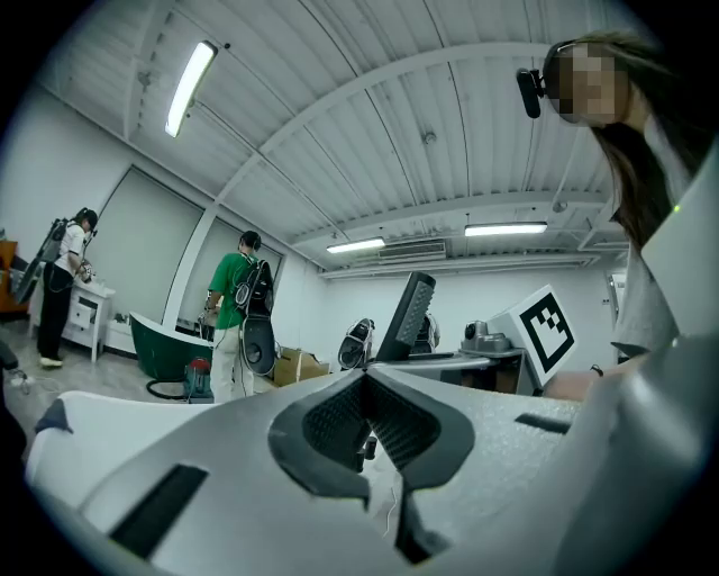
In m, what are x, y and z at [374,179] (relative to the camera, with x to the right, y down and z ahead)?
(0.178, -1.400, 2.037)

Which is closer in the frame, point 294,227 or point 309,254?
point 294,227

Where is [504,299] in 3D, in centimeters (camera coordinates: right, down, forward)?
(277.1, 27.9, 271.1)

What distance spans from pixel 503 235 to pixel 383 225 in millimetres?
2193

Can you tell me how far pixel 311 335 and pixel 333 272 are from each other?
5.771ft

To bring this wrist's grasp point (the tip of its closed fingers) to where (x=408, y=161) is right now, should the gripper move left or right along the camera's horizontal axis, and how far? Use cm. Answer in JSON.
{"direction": "right", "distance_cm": 54.3}

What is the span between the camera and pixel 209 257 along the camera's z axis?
246.6 centimetres

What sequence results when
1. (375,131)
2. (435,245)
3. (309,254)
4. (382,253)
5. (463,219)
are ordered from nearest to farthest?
(375,131) < (463,219) < (435,245) < (382,253) < (309,254)

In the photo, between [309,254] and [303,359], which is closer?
[303,359]

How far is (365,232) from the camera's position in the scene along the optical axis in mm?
3183

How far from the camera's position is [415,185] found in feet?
6.587

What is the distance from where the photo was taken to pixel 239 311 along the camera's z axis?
1189 millimetres

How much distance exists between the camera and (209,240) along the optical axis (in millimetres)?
2445

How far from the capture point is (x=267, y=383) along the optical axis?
8.160 feet

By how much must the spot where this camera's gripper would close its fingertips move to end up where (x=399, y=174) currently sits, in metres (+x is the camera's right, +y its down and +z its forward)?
(0.475, -1.451, 1.801)

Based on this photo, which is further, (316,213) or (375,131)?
(316,213)

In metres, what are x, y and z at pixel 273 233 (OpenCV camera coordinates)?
(-1.854, -1.100, 3.296)

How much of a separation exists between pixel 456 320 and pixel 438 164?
8.918 ft

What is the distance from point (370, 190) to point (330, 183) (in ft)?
1.859

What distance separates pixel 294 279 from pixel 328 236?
1.512 meters

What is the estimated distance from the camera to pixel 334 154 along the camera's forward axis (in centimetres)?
174.1

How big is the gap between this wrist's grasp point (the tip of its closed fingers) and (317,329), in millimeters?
4685

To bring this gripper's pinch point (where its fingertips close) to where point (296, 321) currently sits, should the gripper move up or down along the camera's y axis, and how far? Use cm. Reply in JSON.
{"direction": "down", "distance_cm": 81.1}

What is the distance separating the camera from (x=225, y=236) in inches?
106.84

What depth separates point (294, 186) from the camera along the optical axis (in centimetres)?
201.8

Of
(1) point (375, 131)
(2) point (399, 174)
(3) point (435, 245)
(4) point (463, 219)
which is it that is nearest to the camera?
(1) point (375, 131)

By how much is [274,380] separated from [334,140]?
3.667m
